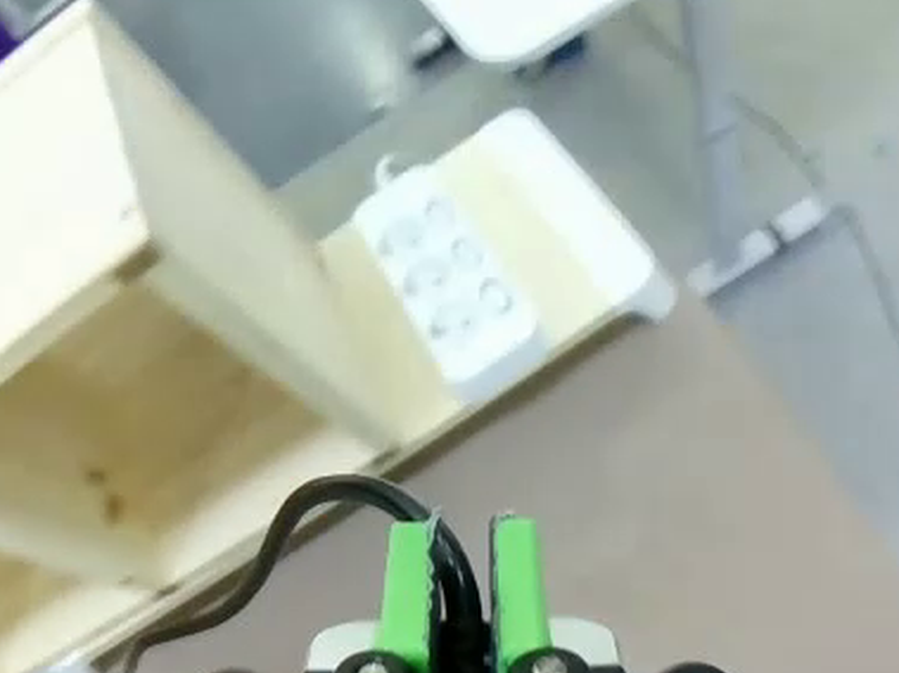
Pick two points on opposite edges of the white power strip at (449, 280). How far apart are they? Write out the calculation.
Actual span ≈ 7.1 cm
Edge pixels: (404, 308), (493, 254)
Apparent span = √((493 − 404)² + (308 − 254)²) = 104 px
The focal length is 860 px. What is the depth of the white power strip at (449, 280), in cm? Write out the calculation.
Depth = focal length × actual span ÷ apparent span = 860 × 7.1 ÷ 104 = 58.7 cm
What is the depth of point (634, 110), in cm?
183.2
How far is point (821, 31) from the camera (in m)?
1.714
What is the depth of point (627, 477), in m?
0.574
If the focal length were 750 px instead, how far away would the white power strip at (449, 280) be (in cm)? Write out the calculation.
Depth = focal length × actual span ÷ apparent span = 750 × 7.1 ÷ 104 = 51.2 cm
